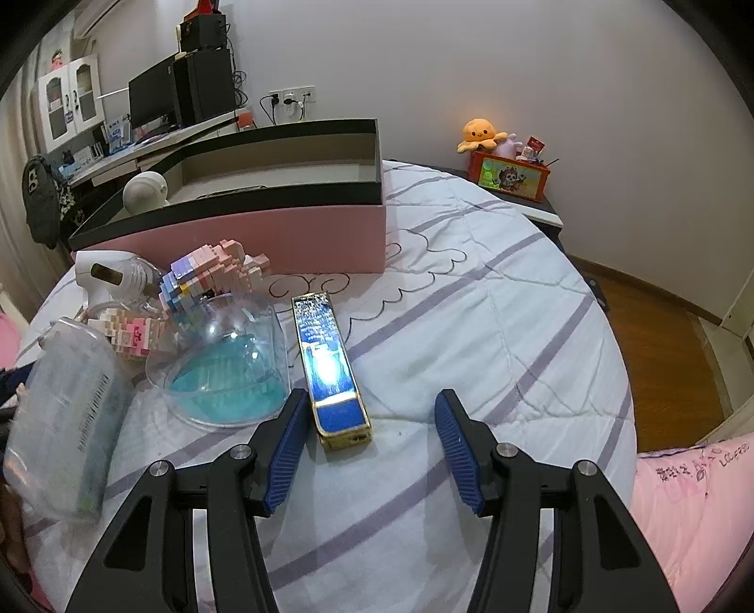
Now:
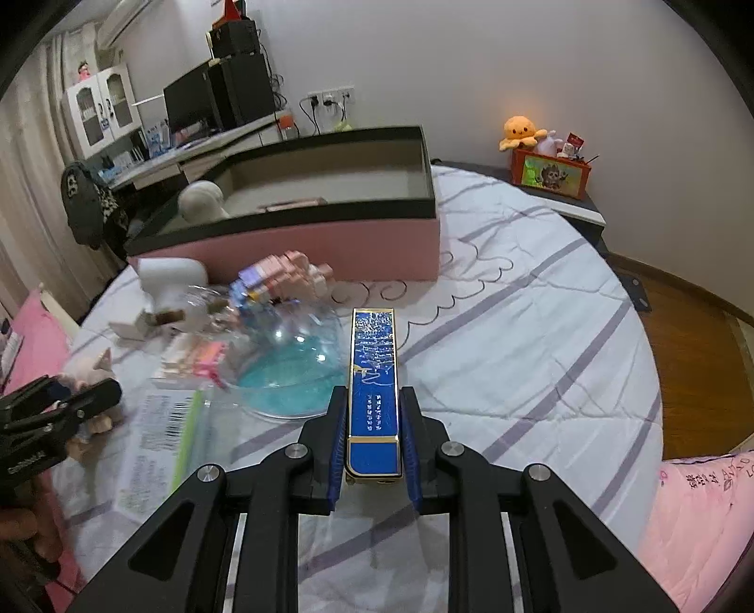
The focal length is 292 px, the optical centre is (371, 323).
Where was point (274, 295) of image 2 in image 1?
[206, 287]
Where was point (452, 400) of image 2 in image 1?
[401, 405]
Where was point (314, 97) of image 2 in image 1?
[275, 95]
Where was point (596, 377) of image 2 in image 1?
[561, 374]
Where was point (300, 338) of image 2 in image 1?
[235, 336]
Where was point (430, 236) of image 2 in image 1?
[375, 224]
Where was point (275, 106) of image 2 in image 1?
[236, 103]
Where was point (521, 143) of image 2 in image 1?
[480, 145]
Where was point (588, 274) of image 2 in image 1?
[547, 267]
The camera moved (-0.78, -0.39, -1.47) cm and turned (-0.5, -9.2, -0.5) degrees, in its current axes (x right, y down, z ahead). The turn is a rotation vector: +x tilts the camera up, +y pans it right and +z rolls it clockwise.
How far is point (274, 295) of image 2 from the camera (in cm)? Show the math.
Same point in image 1: (206, 287)
Lens distortion: too large to triangulate
Depth by eye ≈ 14.9 cm
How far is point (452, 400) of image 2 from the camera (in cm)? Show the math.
Same point in image 1: (401, 405)
Lens distortion: small
With the camera's turn undone = (401, 405) rotated by (0.5, 9.2, 0.5) degrees = (449, 405)
Disparity in y = 405 − 400 = 5 px, too small to triangulate
Depth by eye ≈ 13.4 cm
